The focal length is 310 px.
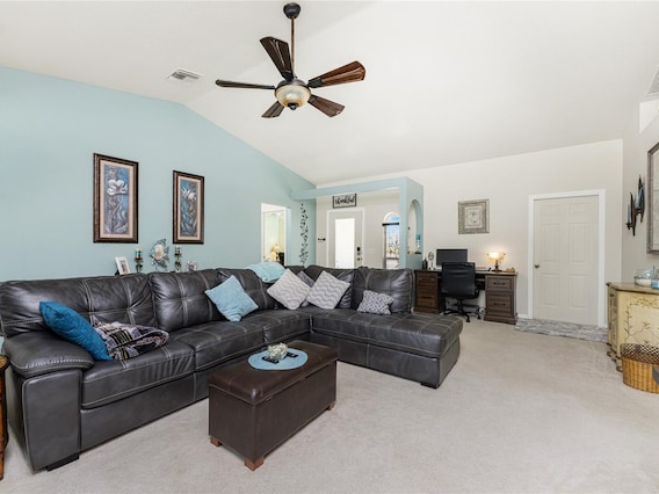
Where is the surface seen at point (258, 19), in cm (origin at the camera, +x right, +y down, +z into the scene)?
(-65, -206, 281)

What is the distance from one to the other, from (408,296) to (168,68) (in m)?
3.78

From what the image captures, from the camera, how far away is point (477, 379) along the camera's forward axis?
2.95 meters

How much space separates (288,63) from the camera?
2444 millimetres

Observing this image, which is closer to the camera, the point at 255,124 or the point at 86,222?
the point at 86,222

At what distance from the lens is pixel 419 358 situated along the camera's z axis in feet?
9.30

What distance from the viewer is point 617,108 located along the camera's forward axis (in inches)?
155

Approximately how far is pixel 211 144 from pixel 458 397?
191 inches

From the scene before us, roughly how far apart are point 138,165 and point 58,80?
3.81 ft

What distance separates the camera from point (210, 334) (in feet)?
8.38

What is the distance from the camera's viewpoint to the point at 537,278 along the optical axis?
5225 mm

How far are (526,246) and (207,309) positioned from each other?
5009 millimetres

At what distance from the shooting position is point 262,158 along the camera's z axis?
600 centimetres

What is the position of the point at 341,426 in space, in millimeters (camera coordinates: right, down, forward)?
(78, 1208, 2122)

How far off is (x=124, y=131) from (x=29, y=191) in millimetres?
1303

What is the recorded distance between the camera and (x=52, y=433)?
1609 mm

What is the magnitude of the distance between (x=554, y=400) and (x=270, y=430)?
225cm

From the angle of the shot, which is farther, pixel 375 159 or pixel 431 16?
pixel 375 159

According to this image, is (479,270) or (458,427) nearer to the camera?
(458,427)

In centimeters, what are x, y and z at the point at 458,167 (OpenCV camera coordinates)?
(236, -146, 587)

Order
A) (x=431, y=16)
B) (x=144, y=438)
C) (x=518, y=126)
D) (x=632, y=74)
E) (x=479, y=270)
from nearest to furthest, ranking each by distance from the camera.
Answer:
(x=144, y=438), (x=431, y=16), (x=632, y=74), (x=518, y=126), (x=479, y=270)

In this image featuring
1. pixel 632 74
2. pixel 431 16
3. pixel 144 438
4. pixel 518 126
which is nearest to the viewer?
pixel 144 438

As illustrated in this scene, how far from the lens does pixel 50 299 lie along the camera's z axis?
215cm
